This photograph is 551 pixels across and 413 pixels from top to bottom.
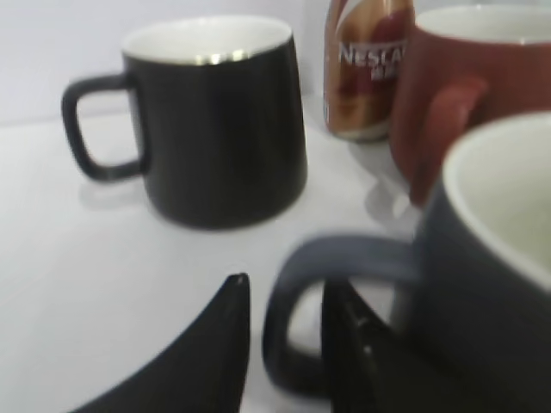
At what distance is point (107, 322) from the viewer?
16.4cm

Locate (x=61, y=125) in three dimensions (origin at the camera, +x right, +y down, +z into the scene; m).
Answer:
(-0.167, -0.052, 0.333)

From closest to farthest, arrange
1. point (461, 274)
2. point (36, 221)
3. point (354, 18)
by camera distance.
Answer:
point (461, 274), point (36, 221), point (354, 18)

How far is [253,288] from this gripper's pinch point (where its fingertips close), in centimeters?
5.6

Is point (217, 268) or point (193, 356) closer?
point (193, 356)

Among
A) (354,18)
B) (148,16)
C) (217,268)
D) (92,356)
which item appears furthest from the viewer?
(148,16)

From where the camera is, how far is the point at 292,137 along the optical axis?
0.206 meters

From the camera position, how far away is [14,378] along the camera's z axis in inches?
5.75

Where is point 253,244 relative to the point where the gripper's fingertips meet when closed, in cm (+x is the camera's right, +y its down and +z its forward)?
(-1.3, -0.7, 7.8)

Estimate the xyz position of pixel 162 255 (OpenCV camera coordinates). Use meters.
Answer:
(-0.052, 0.029, 0.196)

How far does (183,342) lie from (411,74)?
174mm

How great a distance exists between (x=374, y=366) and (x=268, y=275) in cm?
10.9

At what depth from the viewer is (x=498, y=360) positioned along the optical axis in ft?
0.235

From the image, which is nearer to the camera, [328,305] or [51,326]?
[328,305]

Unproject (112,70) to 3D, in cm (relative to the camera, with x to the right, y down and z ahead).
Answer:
(-12.9, -9.6, 33.6)

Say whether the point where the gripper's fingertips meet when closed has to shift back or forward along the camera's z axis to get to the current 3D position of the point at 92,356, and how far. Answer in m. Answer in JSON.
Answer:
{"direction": "forward", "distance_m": 0.031}

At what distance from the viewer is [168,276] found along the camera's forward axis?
18.4 cm

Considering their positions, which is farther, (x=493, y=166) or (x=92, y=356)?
(x=92, y=356)

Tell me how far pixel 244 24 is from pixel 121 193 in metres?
0.116

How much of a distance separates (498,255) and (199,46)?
0.202 meters

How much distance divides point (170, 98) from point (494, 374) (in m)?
0.149

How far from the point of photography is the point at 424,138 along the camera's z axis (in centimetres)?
18.1

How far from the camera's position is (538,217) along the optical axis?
4.27 inches

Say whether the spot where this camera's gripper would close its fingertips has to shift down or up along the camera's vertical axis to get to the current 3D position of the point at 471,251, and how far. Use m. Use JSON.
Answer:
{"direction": "up", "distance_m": 0.021}

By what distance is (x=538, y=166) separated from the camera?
10.7 cm

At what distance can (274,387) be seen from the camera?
138mm

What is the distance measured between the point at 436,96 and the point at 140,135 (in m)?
0.133
